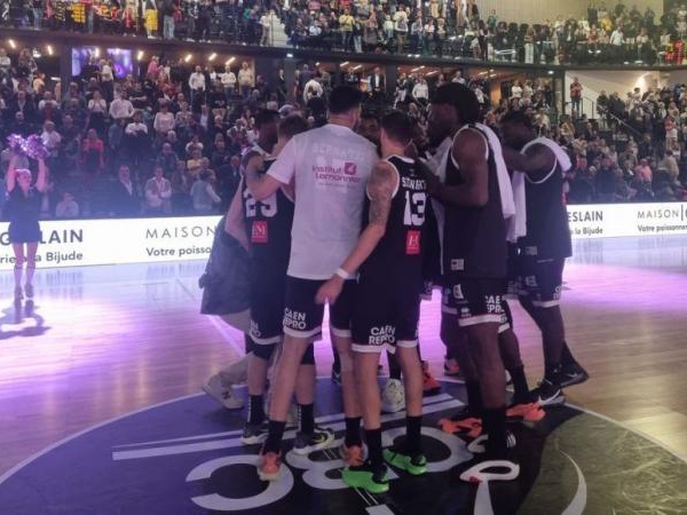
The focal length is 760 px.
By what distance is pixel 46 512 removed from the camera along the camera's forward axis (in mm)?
3432

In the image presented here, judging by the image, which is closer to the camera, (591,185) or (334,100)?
(334,100)

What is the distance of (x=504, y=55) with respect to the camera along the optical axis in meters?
25.8

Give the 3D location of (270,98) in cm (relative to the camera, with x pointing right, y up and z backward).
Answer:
(-178, 388, -1876)

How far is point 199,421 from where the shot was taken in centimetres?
470

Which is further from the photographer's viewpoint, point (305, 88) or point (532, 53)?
point (532, 53)

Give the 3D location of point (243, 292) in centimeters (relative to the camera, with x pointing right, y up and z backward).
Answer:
(-62, -22, -476)

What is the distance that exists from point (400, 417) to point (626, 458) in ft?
4.55

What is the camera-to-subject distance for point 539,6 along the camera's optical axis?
30304 millimetres

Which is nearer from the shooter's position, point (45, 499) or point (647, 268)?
point (45, 499)

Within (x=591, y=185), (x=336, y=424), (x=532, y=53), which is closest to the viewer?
(x=336, y=424)

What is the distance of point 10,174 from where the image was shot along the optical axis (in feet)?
29.5

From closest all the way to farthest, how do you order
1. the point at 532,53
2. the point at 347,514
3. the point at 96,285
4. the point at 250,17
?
the point at 347,514, the point at 96,285, the point at 250,17, the point at 532,53

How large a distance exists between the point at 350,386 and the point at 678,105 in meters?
23.6

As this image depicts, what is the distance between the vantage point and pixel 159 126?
1586 cm

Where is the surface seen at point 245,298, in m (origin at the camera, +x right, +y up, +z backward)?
(-0.61, -0.25, -4.77)

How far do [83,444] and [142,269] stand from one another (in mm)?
8387

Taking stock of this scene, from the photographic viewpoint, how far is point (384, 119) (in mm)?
3732

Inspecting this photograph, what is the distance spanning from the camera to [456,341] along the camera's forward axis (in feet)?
14.2

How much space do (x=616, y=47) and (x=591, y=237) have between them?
513 inches

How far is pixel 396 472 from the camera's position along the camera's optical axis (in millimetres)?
3857

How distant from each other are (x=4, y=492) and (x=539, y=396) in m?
3.11

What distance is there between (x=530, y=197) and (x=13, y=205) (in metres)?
6.38
